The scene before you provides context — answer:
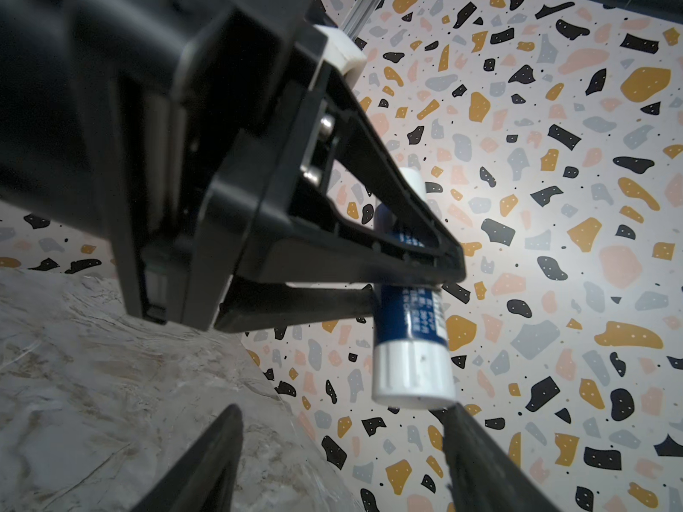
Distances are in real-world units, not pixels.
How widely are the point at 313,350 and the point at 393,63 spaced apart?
0.641 m

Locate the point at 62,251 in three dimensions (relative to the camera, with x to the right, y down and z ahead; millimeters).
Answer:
(-523, -8, 542)

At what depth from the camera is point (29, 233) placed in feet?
1.620

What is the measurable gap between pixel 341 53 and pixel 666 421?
1.968 feet

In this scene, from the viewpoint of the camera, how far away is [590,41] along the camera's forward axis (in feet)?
1.711

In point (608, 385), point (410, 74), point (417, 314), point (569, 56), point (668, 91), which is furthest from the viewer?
point (410, 74)

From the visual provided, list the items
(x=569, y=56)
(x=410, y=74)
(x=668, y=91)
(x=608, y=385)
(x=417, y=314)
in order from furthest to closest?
(x=410, y=74)
(x=569, y=56)
(x=668, y=91)
(x=608, y=385)
(x=417, y=314)

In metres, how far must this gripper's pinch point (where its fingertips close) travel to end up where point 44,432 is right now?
0.398

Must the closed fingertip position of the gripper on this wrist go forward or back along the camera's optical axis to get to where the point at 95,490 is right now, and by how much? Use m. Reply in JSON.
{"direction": "forward", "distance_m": 0.200}

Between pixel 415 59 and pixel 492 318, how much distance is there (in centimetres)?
54.8

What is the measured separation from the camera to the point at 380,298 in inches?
4.02

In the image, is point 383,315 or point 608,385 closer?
point 383,315

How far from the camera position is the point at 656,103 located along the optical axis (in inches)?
18.44

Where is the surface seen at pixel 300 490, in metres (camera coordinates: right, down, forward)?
(-0.064, 0.341, 0.450)

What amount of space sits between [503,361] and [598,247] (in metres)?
0.231

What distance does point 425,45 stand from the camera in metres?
0.644

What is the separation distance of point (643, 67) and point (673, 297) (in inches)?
14.37

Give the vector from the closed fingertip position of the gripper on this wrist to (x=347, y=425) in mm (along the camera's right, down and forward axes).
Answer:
(13, 261, 472)

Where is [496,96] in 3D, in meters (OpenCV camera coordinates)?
(0.309, -0.299, 0.569)

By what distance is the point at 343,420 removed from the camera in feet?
1.879

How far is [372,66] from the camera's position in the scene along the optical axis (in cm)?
68.6

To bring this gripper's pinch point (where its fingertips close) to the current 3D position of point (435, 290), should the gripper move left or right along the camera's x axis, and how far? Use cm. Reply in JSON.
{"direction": "right", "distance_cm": 3.3}

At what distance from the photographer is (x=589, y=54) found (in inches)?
20.39

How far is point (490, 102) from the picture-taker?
0.571 meters

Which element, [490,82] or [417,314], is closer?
[417,314]

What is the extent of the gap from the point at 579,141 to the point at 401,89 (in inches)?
14.10

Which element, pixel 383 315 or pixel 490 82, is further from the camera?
pixel 490 82
